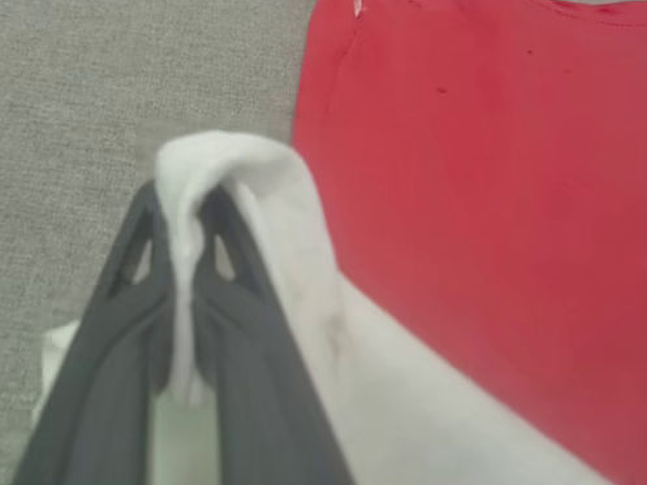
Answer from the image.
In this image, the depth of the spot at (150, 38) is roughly 24.2 cm.
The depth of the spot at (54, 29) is 23.3 cm.
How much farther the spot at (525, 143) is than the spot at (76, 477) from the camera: 18.3 cm.
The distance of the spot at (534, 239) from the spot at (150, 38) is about 15.8 cm.
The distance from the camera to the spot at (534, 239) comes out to 21.2 cm.
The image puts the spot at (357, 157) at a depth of 21.3 cm.
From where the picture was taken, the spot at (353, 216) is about 20.0 cm away.
